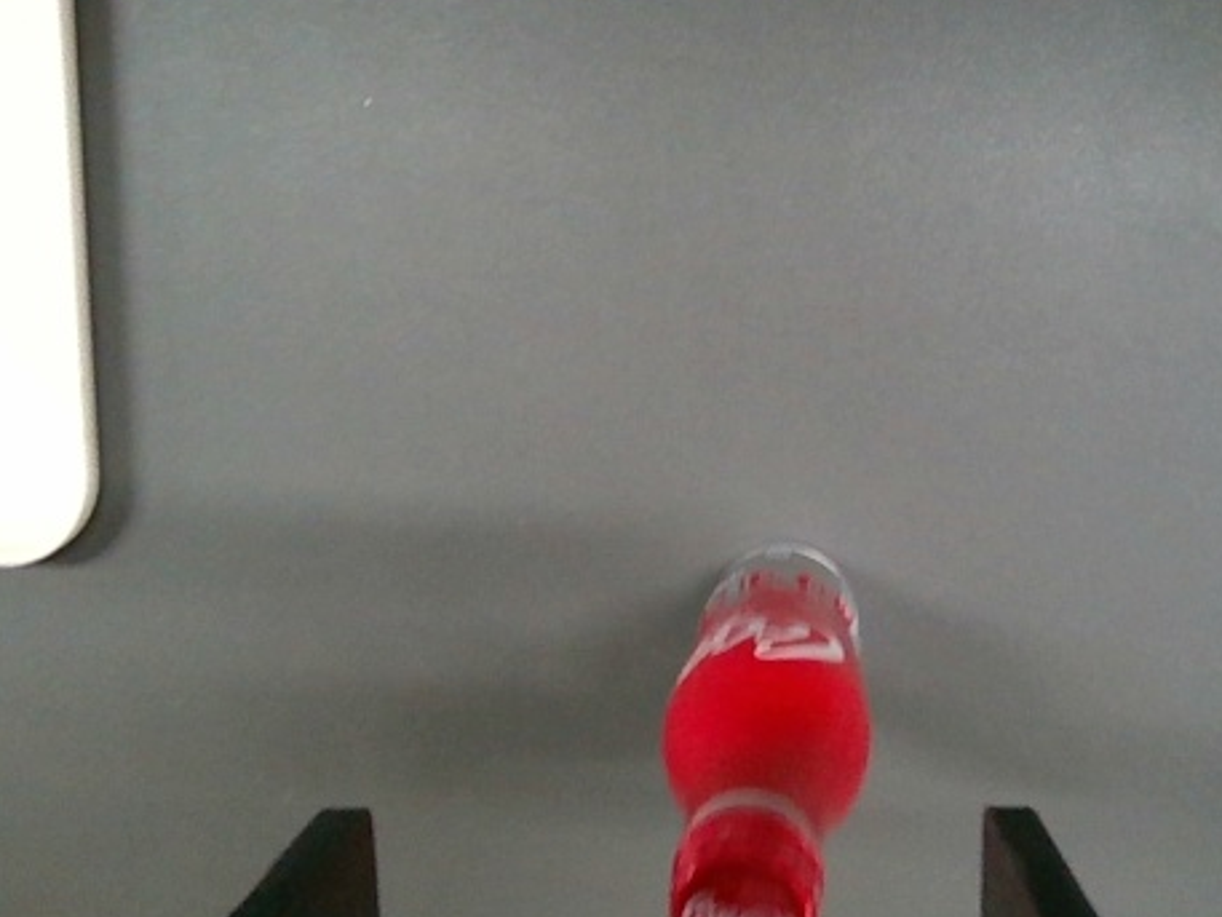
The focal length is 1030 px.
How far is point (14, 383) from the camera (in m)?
0.360
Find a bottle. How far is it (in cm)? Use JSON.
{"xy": [763, 741], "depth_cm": 21.5}
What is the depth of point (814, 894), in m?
0.179
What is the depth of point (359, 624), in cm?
36.8
